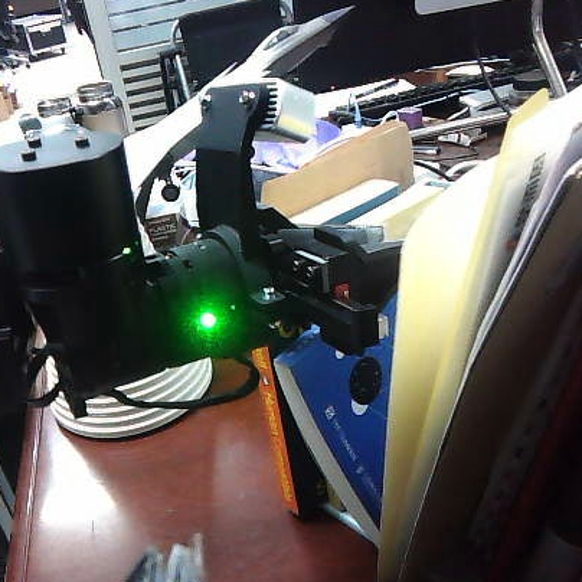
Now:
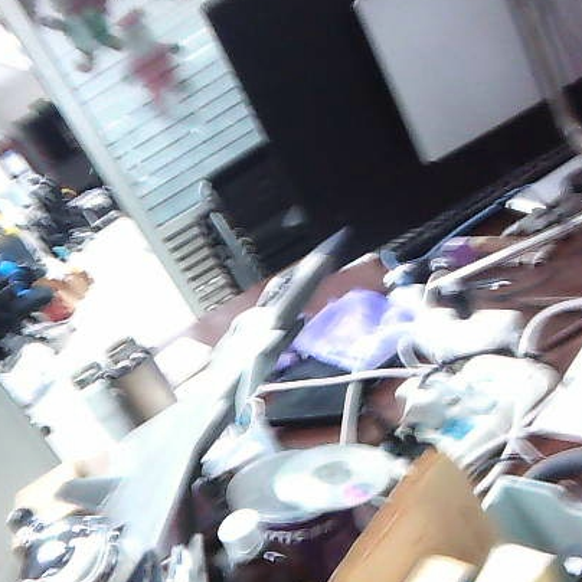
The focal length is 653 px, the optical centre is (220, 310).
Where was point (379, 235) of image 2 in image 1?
[354, 72]
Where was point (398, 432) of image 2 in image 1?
hidden
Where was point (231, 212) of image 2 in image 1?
[191, 64]
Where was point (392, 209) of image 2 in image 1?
[373, 51]
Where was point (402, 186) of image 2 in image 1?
[389, 32]
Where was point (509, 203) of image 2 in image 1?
[459, 99]
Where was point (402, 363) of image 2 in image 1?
hidden
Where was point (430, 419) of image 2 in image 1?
hidden
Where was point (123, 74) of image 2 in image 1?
out of view
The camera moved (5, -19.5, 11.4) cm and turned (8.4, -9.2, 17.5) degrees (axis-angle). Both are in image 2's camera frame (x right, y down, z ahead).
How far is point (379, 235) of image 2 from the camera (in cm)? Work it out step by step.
Match in image 1: (354, 72)
Lens distortion: small
Corrected for the turn = (354, 72) rotated by (-8.4, 9.2, -17.5) degrees = (393, 124)
Disparity in y = 124 - 235 = -111 px
Pixels from centre = 124 - 310 = -186 px
Depth = (focal length · move down - pixels from centre · move ahead) / disparity = (653 · (-19.5) - (-186) · 11.4) / (-111) = (-12733.5 - (-2120.4)) / (-111) = -10613.1 / (-111) = 95.6 cm
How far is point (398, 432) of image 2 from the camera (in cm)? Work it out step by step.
Match in image 1: hidden, so can't triangulate
Depth ≈ 70.6 cm
